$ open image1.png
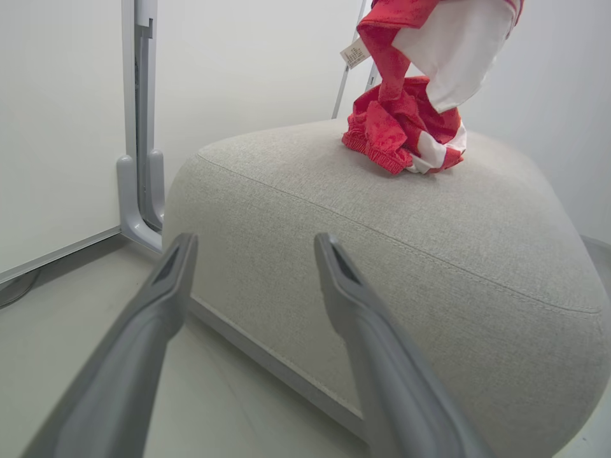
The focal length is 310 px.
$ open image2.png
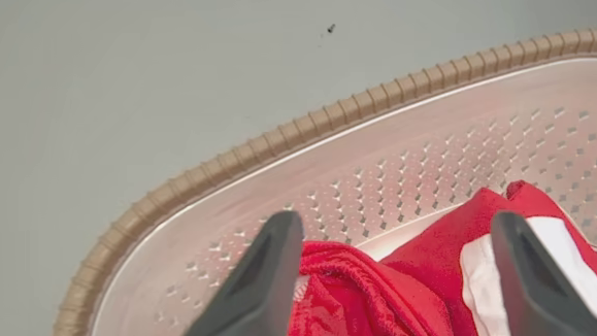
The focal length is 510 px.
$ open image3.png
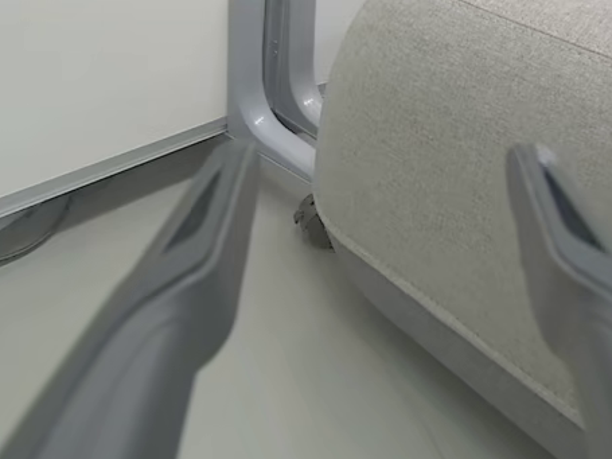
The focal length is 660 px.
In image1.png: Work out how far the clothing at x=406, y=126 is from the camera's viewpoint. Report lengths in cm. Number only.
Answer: 40.5
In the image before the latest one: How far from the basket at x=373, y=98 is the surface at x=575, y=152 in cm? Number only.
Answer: 13.3
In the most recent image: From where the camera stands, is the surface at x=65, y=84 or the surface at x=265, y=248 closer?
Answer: surface at x=65, y=84
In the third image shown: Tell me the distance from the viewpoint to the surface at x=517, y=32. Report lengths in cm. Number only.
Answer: 37.1
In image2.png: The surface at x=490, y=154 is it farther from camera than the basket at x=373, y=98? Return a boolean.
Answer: True
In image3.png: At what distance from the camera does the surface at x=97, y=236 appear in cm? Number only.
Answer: 71.4
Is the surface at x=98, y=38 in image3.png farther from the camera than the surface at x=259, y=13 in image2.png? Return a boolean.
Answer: True
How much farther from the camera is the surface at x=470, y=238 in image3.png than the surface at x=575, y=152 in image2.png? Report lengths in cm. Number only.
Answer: 17.0
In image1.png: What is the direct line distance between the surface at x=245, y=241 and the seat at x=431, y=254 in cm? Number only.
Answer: 20.8
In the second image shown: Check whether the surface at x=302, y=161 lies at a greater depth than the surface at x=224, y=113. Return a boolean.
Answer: False
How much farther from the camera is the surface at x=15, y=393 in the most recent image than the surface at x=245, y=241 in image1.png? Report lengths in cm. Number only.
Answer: 18.4
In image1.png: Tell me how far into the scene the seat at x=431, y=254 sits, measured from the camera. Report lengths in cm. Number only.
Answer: 31.4
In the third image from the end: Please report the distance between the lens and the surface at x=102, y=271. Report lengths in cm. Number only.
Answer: 63.2
